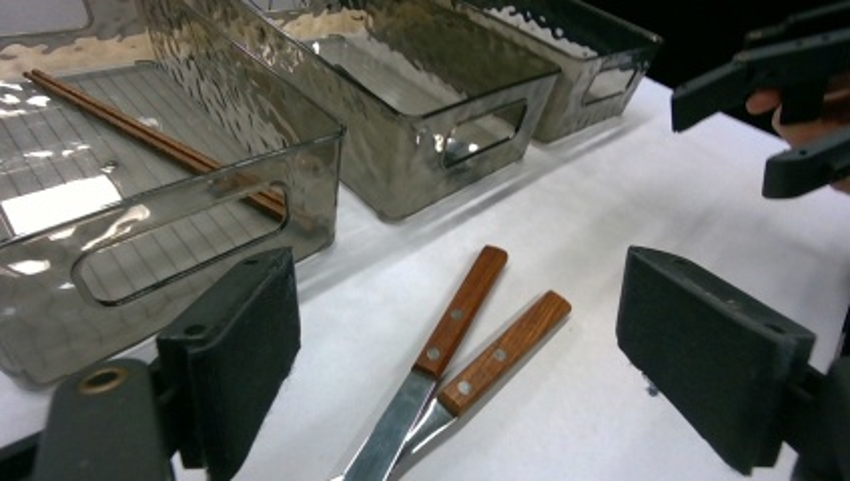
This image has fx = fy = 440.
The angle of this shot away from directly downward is 46°.
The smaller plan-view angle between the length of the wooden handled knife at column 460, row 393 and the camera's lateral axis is 45°.
